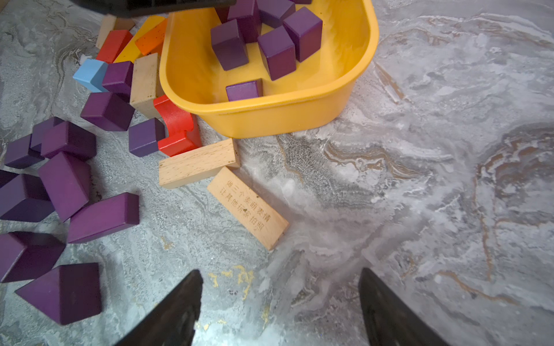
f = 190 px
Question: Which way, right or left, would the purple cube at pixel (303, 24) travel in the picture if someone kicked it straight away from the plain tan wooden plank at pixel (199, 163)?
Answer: right

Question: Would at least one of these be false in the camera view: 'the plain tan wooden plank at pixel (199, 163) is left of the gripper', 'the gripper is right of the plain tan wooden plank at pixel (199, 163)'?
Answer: no

